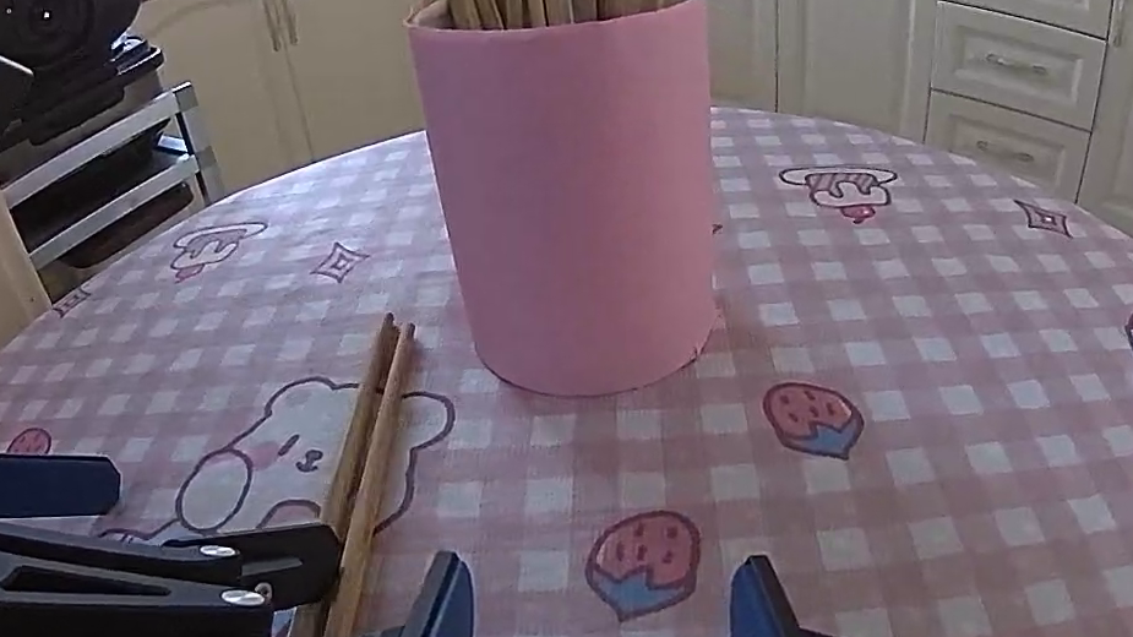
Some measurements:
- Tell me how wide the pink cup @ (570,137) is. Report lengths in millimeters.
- 73 millimeters
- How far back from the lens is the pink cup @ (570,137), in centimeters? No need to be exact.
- 17 centimeters
